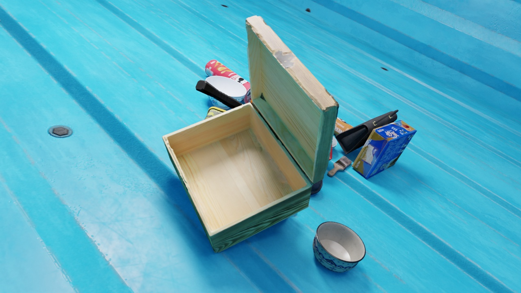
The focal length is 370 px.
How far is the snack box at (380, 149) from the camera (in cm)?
122.6
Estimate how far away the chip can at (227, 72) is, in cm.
140.8
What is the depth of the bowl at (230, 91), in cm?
128.1
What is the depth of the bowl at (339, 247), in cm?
83.3
